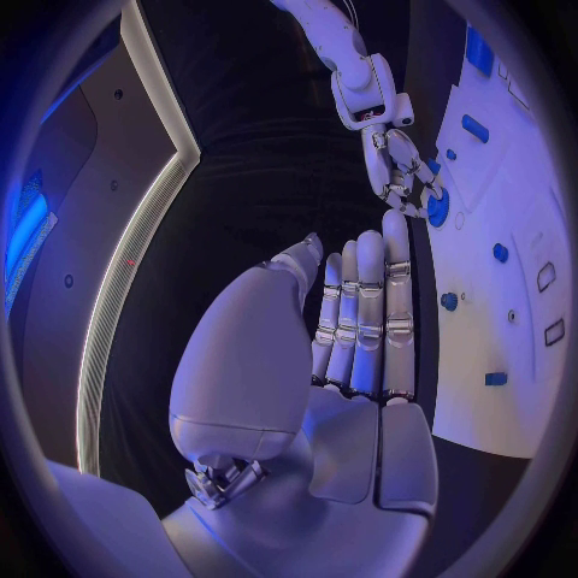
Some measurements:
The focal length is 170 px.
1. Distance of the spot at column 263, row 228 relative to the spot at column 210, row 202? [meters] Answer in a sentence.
The spot at column 263, row 228 lies at a distance from the spot at column 210, row 202 of about 0.513 m.
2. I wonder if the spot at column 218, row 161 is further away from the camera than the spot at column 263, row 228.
yes
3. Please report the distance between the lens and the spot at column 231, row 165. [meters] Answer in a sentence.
The z-distance from the camera to the spot at column 231, row 165 is 1.112 m.
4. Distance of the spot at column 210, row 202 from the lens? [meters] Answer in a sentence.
The z-distance from the camera to the spot at column 210, row 202 is 1.033 m.
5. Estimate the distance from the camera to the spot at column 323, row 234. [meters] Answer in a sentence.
The distance from the camera to the spot at column 323, row 234 is 0.765 m.
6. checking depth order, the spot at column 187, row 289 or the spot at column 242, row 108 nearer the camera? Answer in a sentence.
From the camera's viewpoint, the closer of the spot at column 187, row 289 and the spot at column 242, row 108 is the spot at column 187, row 289.
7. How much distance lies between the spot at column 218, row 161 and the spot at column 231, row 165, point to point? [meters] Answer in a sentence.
The real-world distance between the spot at column 218, row 161 and the spot at column 231, row 165 is approximately 0.200 m.
